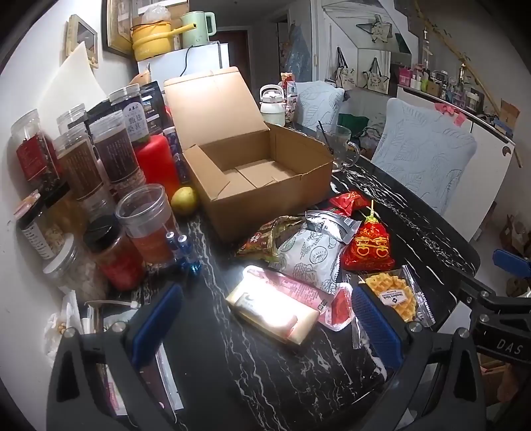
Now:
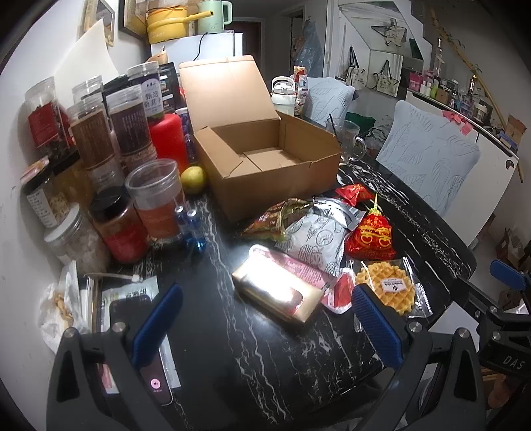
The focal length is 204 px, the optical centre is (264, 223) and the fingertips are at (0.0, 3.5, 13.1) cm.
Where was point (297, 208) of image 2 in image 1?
[289, 225]
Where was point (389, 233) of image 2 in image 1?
[386, 243]
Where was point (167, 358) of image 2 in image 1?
[169, 381]
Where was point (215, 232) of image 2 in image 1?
[209, 255]
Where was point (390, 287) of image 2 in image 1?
[389, 300]
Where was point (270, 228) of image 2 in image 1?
[262, 248]
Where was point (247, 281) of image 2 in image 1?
[241, 305]
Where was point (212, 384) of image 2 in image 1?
[213, 406]
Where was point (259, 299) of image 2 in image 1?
[255, 323]
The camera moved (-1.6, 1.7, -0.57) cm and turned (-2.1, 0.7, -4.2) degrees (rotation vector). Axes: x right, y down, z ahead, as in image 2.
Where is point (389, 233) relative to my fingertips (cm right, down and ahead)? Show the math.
Same point in image 1: (386, 243)
Lens distortion: too large to triangulate
Depth by eye ≈ 27.1 cm
Right of the camera ≈ 19.1 cm
Down from the camera ≈ 1.5 cm
Offset = (right, down, depth) − fingertips = (19.1, 1.5, 27.1) − (0.0, 3.5, 13.1) = (19.1, -2.0, 14.0) cm
Would closing now pinch that exact spot? no
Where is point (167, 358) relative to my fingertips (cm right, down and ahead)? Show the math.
Same point in image 1: (169, 381)
Lens distortion: too large to triangulate
Depth by eye ≈ 17.7 cm
Right of the camera ≈ -11.2 cm
Down from the camera ≈ 15.5 cm
Offset = (right, down, depth) − fingertips = (-11.2, 15.5, 17.7) − (0.0, 3.5, 13.1) = (-11.2, 12.0, 4.6) cm
Would closing now pinch that exact spot? no
